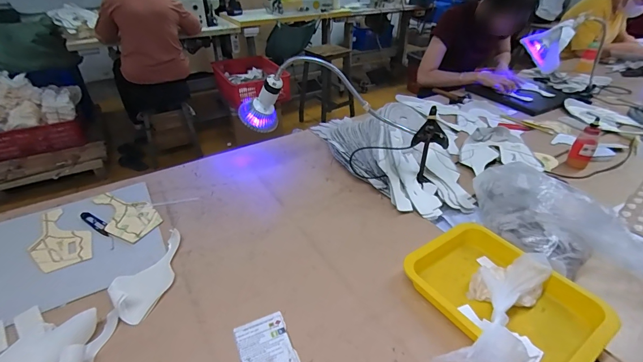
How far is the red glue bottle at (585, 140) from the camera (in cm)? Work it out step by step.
Edges: (599, 119), (570, 167)
Physical span ≈ 15.5 cm
Span in the image = √((599 - 570)² + (167 - 119)²) = 56 px
Focal length ≈ 340 px
Distance = focal length × physical span / span in the image = 340 × 15.5 / 56 = 94.1 cm
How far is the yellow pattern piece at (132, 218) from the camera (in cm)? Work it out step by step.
Edges: (92, 201), (162, 219)
Physical span ≈ 15.4 cm
Span in the image = √((162 - 92)² + (219 - 201)²) = 72 px
Distance = focal length × physical span / span in the image = 340 × 15.4 / 72 = 72.7 cm
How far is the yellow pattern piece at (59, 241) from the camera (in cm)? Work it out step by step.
Edges: (58, 207), (58, 269)
Physical span ≈ 12.3 cm
Span in the image = 269 - 207 = 62 px
Distance = focal length × physical span / span in the image = 340 × 12.3 / 62 = 67.5 cm
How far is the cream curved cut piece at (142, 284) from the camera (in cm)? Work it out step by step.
Edges: (110, 300), (180, 239)
Physical span ≈ 16.0 cm
Span in the image = √((180 - 110)² + (300 - 239)²) = 93 px
Distance = focal length × physical span / span in the image = 340 × 16.0 / 93 = 58.5 cm
